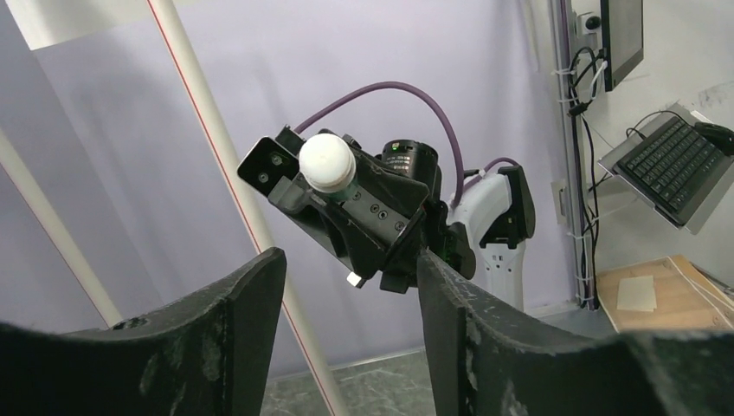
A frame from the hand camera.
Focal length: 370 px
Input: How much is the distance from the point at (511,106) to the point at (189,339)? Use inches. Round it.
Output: approximately 34 in
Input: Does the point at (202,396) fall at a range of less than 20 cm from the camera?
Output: yep
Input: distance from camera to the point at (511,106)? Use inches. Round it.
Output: approximately 32 in
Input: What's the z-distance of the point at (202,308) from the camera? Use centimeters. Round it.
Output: approximately 8 cm
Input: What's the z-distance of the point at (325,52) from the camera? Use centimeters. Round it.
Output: approximately 78 cm
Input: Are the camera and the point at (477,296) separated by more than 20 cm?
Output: nope
